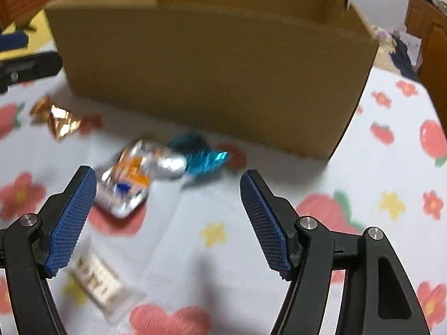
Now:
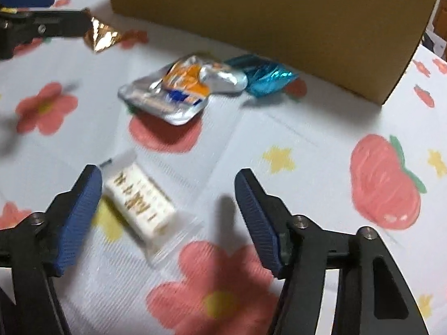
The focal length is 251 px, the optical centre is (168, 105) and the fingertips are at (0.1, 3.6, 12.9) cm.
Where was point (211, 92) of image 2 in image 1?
[153, 179]
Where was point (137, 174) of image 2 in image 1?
[92, 258]
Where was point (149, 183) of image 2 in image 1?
[101, 264]
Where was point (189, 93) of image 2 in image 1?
[132, 185]
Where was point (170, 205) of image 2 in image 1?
[117, 281]
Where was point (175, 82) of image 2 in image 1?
[121, 174]
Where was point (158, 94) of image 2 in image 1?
[108, 185]
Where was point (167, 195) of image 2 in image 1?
[116, 273]
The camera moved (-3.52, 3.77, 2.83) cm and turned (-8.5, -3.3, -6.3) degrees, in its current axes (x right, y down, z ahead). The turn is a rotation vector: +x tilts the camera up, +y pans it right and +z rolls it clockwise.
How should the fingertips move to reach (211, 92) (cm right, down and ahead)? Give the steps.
Same point in image 1: (153, 179)
Lens distortion: small
With the camera's turn undone = (153, 179) rotated by (8.5, 3.3, 6.3) degrees = (162, 139)
Shift in x = 162 − 211 = -49 px
Pixels from centre = 162 − 168 = -6 px
Depth = (focal length × move right − pixels from centre × move ahead) ÷ shift = (251 × (-3.52) − (-6) × 2.83) ÷ (-49) = (-883.52 − (-16.98)) ÷ (-49) = -866.54 ÷ (-49) = 17.7 cm
Right of the camera = (x − centre x) × depth ÷ focal length = (211 − 168) × 17.7 ÷ 251 = 3.0 cm
Down from the camera = (y − centre y) × depth ÷ focal length = (92 − 105) × 17.7 ÷ 251 = -0.9 cm
Offset = (right, down, depth) − fingertips = (3.0, -0.9, 17.7) − (0.1, 3.6, 12.9) = (2.9, -4.5, 4.8) cm
Between the fingers? no
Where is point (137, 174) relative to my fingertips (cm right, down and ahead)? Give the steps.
Same point in image 1: (92, 258)
Lens distortion: too large to triangulate
Estimated depth ≈ 12.5 cm
Right of the camera ≈ -1.6 cm
Down from the camera ≈ 3.6 cm
Offset = (right, down, depth) − fingertips = (-1.6, 3.6, 12.5) − (0.1, 3.6, 12.9) = (-1.7, 0.0, -0.4) cm
Between the fingers? yes
